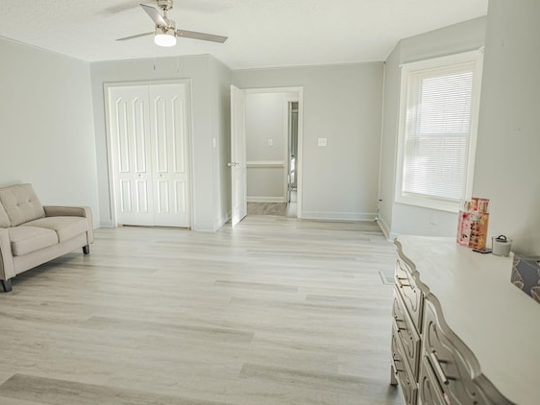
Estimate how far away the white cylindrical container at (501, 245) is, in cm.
168.8
